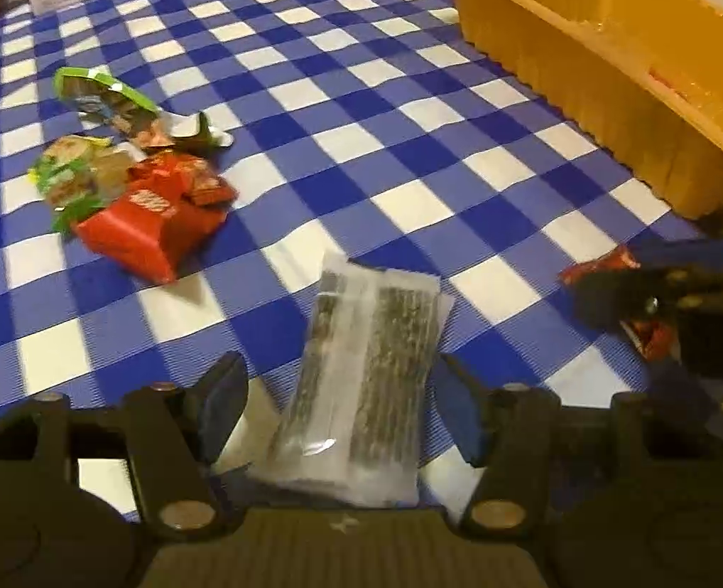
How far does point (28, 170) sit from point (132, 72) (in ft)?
0.367

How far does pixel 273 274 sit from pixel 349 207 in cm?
4.9

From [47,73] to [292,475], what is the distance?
34.0 cm

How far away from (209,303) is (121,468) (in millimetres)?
74

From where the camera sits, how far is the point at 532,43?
0.888 ft

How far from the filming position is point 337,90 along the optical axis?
296 millimetres

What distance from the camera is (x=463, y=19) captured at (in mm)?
330

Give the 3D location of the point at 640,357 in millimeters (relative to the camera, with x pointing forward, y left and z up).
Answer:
(186, -108, -27)

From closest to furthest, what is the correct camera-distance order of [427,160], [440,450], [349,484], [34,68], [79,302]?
[349,484], [440,450], [79,302], [427,160], [34,68]

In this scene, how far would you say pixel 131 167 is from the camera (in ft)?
0.733

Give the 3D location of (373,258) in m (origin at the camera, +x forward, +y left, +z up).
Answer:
(0.215, -0.005, 0.014)

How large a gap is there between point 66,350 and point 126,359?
26mm

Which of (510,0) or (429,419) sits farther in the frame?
(510,0)

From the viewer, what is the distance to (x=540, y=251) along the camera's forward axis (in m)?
0.220

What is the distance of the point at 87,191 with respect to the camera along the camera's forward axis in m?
0.219

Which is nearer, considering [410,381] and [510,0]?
[410,381]

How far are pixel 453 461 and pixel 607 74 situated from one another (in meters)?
0.196

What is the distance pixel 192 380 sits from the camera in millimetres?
177

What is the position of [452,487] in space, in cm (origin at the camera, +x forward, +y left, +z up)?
(15.2, -2.7, -5.9)

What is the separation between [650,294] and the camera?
0.500ft

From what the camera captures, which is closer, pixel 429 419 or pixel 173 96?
pixel 429 419

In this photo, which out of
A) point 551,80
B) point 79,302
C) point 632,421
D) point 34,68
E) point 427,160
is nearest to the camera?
point 632,421

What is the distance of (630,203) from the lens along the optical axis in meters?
0.242
